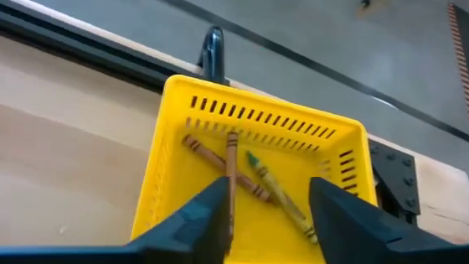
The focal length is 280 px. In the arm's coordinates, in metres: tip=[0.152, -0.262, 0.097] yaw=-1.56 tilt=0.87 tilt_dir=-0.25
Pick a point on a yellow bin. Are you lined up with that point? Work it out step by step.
Yellow bin: at (306, 142)
Where the gripper would land, going straight down: (223, 234)
Error right in the picture ≈ 0.063 m
Error up in the picture ≈ 0.075 m
Picture right, in the arm's axes = (cos(yaw), sin(yaw)) = (cos(-1.56), sin(-1.56)) = (0.011, -1.000)
Picture up, in the arm's axes = (-sin(yaw), cos(yaw)) = (1.000, 0.011)
Move = error right * picture right + error up * picture up = 0.063 * (0.011, -1.000) + 0.075 * (1.000, 0.011) = (0.076, -0.062) m
Goal = tip + move = (0.152, -0.262) + (0.076, -0.062) = (0.228, -0.324) m
Length of the move = sqrt(0.076^2 + (-0.062)^2) = 0.098 m
Lined up (within 0.02 m)? 0.098 >= 0.02, so no
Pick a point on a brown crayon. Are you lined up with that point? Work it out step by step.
Brown crayon: at (256, 189)
Where the gripper would land, going straight down: (223, 234)
Error right in the picture ≈ 0.024 m
Error up in the picture ≈ 0.036 m
Picture right, in the arm's axes = (cos(yaw), sin(yaw)) = (cos(-1.56), sin(-1.56)) = (0.011, -1.000)
Picture up, in the arm's axes = (-sin(yaw), cos(yaw)) = (1.000, 0.011)
Move = error right * picture right + error up * picture up = 0.024 * (0.011, -1.000) + 0.036 * (1.000, 0.011) = (0.036, -0.024) m
Goal = tip + move = (0.152, -0.262) + (0.036, -0.024) = (0.188, -0.286) m
Length of the move = sqrt(0.036^2 + (-0.024)^2) = 0.043 m
Lined up (within 0.02 m)? 0.043 >= 0.02, so no
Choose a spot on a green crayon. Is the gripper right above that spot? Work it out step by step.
Green crayon: at (297, 217)
Where the gripper would land, going straight down: (223, 234)
Error right in the picture ≈ 0.060 m
Error up in the picture ≈ 0.016 m
Picture right, in the arm's axes = (cos(yaw), sin(yaw)) = (cos(-1.56), sin(-1.56)) = (0.011, -1.000)
Picture up, in the arm's axes = (-sin(yaw), cos(yaw)) = (1.000, 0.011)
Move = error right * picture right + error up * picture up = 0.060 * (0.011, -1.000) + 0.016 * (1.000, 0.011) = (0.017, -0.060) m
Goal = tip + move = (0.152, -0.262) + (0.017, -0.060) = (0.169, -0.322) m
Length of the move = sqrt(0.017^2 + (-0.060)^2) = 0.062 m
Lined up (within 0.02 m)? 0.062 >= 0.02, so no
